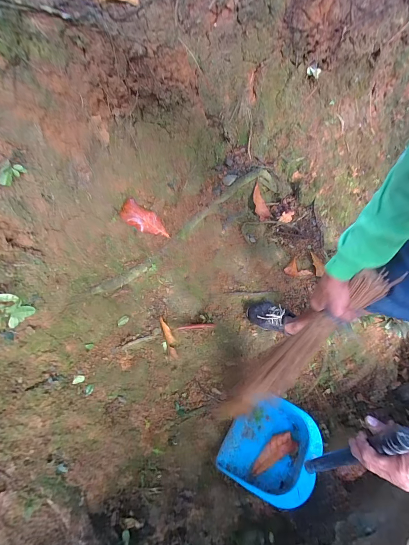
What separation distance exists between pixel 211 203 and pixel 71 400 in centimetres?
89.0

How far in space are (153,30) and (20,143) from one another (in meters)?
0.549

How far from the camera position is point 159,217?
3.473ft

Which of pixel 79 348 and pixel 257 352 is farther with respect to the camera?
pixel 257 352

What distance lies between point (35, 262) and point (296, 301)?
0.984 meters

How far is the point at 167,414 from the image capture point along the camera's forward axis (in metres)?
0.923

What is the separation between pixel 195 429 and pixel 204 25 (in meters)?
1.484

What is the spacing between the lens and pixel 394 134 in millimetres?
1546

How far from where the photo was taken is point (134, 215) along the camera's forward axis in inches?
37.62

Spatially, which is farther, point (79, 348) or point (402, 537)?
point (79, 348)

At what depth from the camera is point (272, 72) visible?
3.891 feet

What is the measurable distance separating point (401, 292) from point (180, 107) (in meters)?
0.960

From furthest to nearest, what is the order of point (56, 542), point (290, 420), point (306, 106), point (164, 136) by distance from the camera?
point (306, 106) > point (164, 136) > point (290, 420) > point (56, 542)

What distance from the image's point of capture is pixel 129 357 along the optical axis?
910 millimetres

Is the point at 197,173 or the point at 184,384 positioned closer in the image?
the point at 184,384

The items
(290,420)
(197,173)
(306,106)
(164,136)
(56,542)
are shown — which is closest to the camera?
(56,542)

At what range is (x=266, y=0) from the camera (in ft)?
3.309

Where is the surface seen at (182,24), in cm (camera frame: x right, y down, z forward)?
(-7.4, -87.2, 88.4)

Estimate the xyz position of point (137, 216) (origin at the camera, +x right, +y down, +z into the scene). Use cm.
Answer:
(-24.2, -20.7, 96.0)

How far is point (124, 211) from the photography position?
94.8cm

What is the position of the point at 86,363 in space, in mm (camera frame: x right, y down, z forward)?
(-365, 282, 846)

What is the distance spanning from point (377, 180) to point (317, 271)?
0.954m

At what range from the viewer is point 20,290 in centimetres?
67.3
